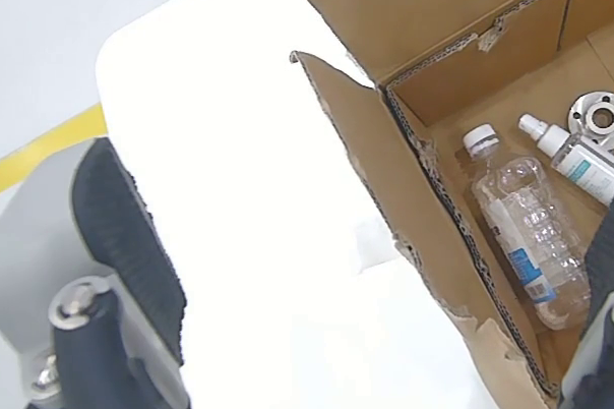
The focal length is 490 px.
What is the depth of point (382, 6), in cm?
30.0
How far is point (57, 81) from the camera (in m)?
1.430
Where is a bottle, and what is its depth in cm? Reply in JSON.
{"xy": [527, 220], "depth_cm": 41.1}
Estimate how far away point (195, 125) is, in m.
0.572
